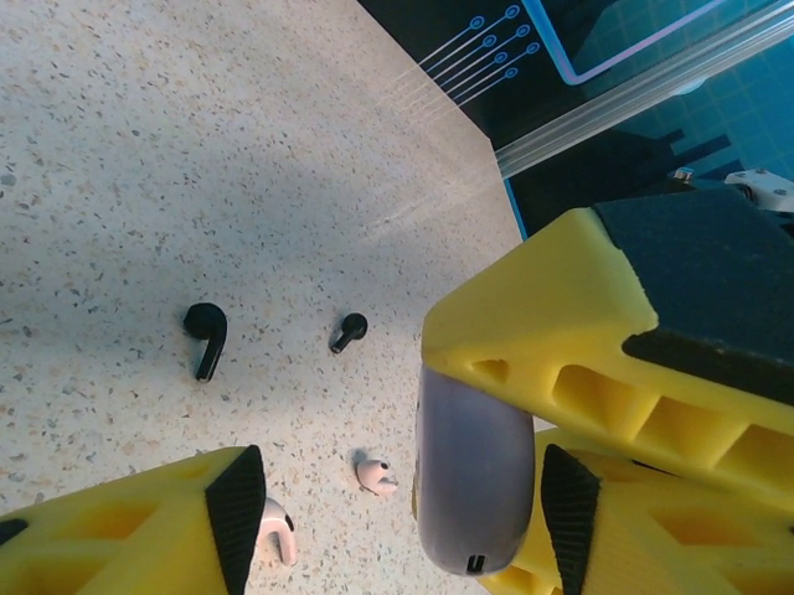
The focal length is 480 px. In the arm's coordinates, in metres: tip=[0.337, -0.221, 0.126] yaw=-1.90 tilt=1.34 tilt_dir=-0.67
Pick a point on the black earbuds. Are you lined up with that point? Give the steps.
Black earbuds: pixel (209, 320)
Spot straight below the gripper: (403, 474)
Offset right in the picture ≈ 0.007 m (measured parallel to the ground, though from here the point appears left of the landing spot)
Offset up in the picture ≈ 0.086 m
Picture right, in the arm's axes = (cos(yaw), sin(yaw)) = (cos(-1.90), sin(-1.90)) = (-0.323, -0.946)
Picture up, in the arm's axes = (-sin(yaw), cos(yaw)) = (0.946, -0.323)
Move = offset right * picture right + offset up * picture up = 0.007 * (-0.323, -0.946) + 0.086 * (0.946, -0.323) = (0.079, -0.034) m
Goal = tip + move = (0.337, -0.221) + (0.079, -0.034) = (0.416, -0.255) m
Distance to move = sqrt(0.079^2 + (-0.034)^2) = 0.086 m
Lined up (within 0.02 m)? 0.086 >= 0.02, so no
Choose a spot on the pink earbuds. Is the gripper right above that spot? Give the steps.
Pink earbuds: pixel (372, 472)
Spot straight below the gripper: (403, 474)
Offset right in the picture ≈ 0.118 m (measured parallel to the ground, though from here the point appears left of the landing spot)
Offset up in the picture ≈ 0.055 m
Picture right, in the arm's axes = (cos(yaw), sin(yaw)) = (cos(-1.90), sin(-1.90)) = (-0.323, -0.946)
Picture up, in the arm's axes = (-sin(yaw), cos(yaw)) = (0.946, -0.323)
Move = offset right * picture right + offset up * picture up = 0.118 * (-0.323, -0.946) + 0.055 * (0.946, -0.323) = (0.014, -0.129) m
Goal = tip + move = (0.337, -0.221) + (0.014, -0.129) = (0.351, -0.350) m
Distance to move = sqrt(0.014^2 + (-0.129)^2) = 0.130 m
Lined up (within 0.02 m)? 0.130 >= 0.02, so no
